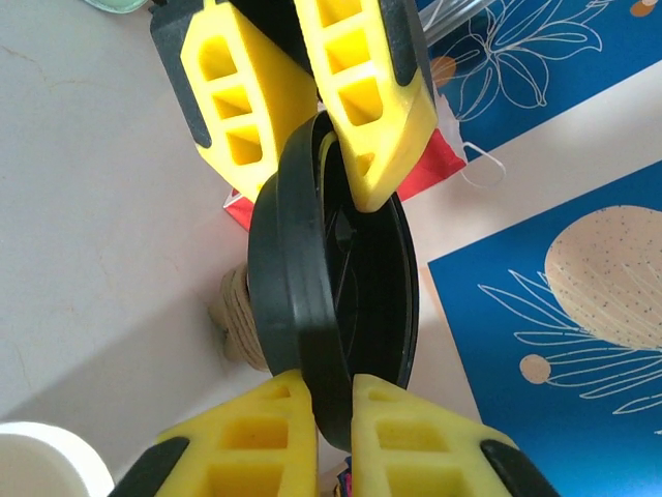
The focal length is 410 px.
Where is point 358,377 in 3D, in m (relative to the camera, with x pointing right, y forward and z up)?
(0.006, 0.088, -0.028)

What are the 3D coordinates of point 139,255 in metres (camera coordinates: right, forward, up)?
(-0.172, 0.367, -0.006)

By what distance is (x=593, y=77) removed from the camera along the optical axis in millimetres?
557

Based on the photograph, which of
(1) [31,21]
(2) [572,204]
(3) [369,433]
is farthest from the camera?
(2) [572,204]

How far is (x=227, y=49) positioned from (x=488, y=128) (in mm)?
602

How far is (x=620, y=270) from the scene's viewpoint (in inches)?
19.14

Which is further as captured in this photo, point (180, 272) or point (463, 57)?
point (463, 57)

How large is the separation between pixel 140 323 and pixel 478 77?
0.62 metres

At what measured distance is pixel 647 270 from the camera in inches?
18.58

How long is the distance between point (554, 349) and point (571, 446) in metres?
0.11

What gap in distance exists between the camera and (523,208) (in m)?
0.57

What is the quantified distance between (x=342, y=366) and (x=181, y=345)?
0.32 meters

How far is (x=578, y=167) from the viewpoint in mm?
540

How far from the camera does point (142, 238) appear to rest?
377 millimetres

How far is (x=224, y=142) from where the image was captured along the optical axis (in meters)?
0.12

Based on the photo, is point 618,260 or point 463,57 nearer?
point 618,260

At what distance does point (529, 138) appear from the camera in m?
0.59
